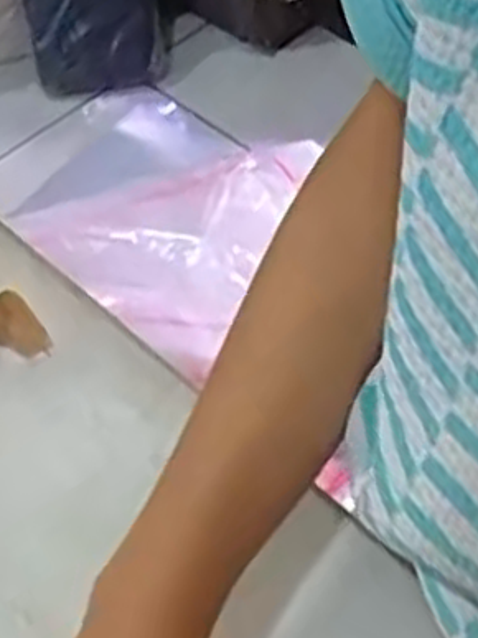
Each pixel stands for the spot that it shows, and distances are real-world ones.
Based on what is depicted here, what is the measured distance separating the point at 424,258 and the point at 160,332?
0.438 meters

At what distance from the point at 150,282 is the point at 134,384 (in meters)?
0.267

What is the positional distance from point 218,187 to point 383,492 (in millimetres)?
486

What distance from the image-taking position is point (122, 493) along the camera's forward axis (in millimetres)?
413

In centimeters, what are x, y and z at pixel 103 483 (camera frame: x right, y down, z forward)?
(-5.0, 6.0, 41.5)

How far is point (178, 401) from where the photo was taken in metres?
0.435

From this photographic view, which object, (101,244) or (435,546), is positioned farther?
(101,244)

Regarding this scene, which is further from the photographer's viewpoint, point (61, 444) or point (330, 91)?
point (330, 91)

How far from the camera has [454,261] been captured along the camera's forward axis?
25.2cm

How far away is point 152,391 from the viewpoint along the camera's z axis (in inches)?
17.19

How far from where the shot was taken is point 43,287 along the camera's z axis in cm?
47.0

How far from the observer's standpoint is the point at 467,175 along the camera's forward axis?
23.9cm

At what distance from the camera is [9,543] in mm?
401

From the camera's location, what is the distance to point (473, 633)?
0.315 meters

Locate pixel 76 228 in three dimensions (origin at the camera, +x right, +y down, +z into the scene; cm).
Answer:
(-11.0, -6.1, 74.7)

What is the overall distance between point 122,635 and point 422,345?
119 millimetres

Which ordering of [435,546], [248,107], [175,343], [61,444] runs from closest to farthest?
[435,546] → [61,444] → [175,343] → [248,107]

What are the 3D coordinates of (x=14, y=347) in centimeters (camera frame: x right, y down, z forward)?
(-9.1, 1.1, 45.3)

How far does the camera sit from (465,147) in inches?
9.40

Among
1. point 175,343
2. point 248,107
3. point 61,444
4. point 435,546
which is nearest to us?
point 435,546

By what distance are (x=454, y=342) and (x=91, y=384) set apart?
0.685 ft

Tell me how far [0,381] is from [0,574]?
0.081 metres
